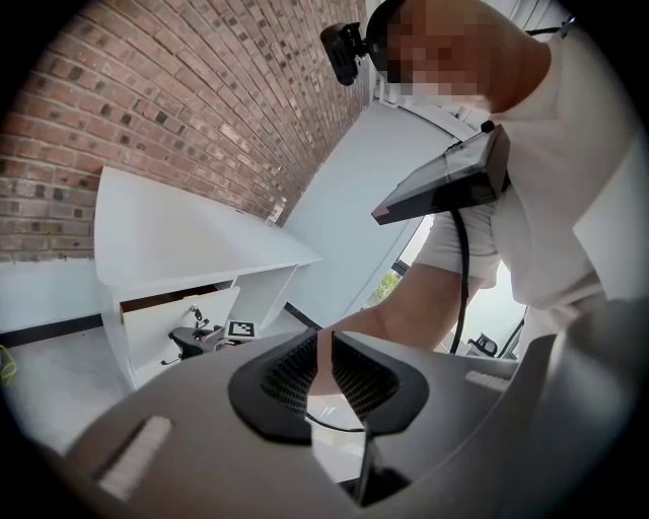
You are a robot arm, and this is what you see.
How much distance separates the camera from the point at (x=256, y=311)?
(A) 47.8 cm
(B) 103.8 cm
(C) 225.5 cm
B
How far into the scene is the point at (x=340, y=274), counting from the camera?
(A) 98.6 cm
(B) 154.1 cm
B
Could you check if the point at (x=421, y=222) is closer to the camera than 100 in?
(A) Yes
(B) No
A
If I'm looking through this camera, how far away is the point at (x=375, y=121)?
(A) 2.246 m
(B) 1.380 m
B
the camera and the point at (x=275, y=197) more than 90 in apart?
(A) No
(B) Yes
A
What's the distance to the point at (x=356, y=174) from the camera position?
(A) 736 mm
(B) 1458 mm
B
